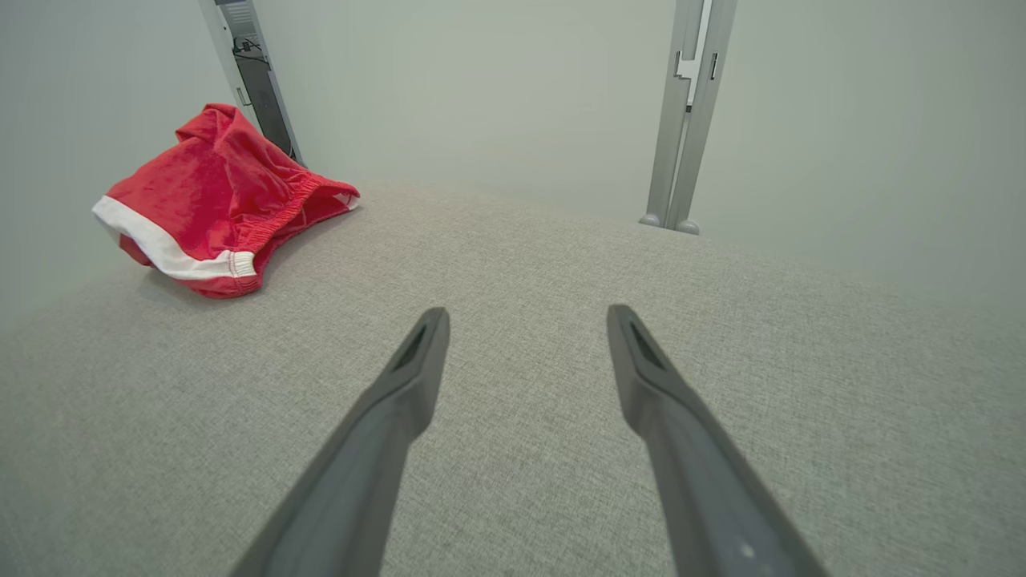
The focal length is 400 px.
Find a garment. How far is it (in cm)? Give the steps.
Location: (222, 197)
Edge pixels: (155, 267), (284, 153)
Size in the image = sqrt((284 - 155)^2 + (267 - 153)^2) = 172 px
Actual size ≈ 15.2 cm
Depth = focal length * actual size / size in the image = 400 * 15.2 / 172 = 35.3 cm
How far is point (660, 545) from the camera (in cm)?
15.9
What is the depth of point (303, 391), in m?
0.239
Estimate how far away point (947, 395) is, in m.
0.208
